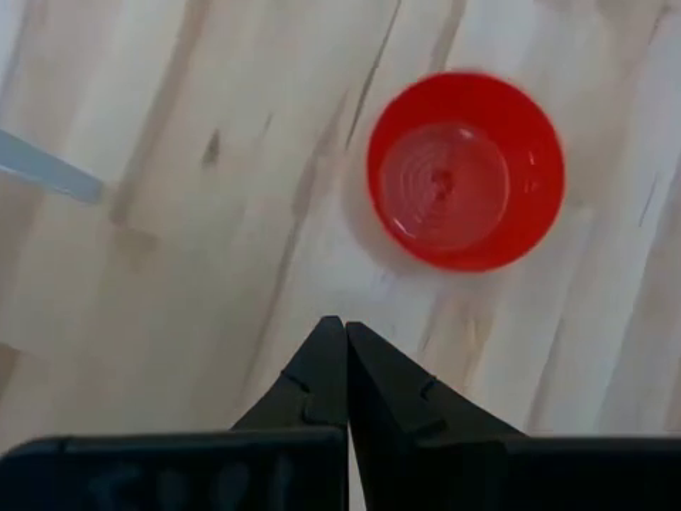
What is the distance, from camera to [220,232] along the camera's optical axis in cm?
29.6

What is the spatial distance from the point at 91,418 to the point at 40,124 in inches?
7.63

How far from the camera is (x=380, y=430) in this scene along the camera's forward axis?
2.87 inches

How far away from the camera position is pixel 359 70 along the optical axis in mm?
313

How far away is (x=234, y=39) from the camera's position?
0.304 meters

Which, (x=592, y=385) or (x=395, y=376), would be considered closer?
(x=395, y=376)

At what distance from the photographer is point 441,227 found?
1.017 ft

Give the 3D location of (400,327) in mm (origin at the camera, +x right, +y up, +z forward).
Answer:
(39, -47, 307)

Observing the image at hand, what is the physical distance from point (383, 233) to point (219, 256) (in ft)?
0.359

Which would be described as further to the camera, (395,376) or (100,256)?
(100,256)

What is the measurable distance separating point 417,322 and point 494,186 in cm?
10.5

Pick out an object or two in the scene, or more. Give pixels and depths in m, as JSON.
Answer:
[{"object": "lone red bowl", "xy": [464, 169], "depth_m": 0.314}]

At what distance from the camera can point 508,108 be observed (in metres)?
0.297

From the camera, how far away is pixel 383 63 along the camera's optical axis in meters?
0.316

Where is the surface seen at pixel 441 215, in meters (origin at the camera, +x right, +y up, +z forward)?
(0.066, 0.027, 0.311)

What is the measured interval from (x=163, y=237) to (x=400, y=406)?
0.259 metres

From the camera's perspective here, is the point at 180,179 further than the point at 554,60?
No

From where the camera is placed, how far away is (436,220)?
310 millimetres
